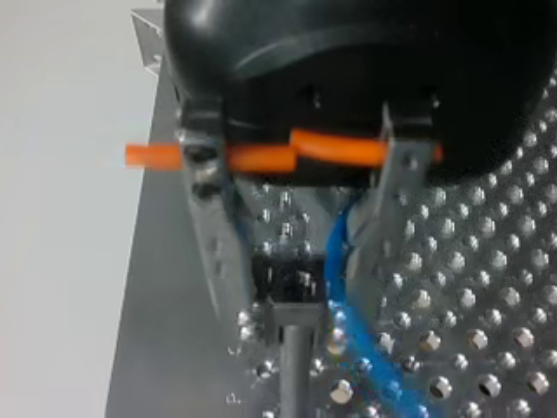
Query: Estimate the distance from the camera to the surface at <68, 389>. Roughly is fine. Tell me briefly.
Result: Estimated at 0.22 m.
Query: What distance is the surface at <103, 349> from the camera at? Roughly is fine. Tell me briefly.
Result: Estimated at 0.23 m.
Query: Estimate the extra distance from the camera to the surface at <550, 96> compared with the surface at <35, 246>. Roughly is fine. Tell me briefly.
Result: 0.06 m more distance.
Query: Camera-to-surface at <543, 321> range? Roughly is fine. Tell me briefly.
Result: Estimated at 0.23 m.
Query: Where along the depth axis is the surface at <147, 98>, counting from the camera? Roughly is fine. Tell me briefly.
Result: It's 0.33 m away.
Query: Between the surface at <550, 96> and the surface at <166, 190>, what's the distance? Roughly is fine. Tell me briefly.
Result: That's roughly 0.24 m.
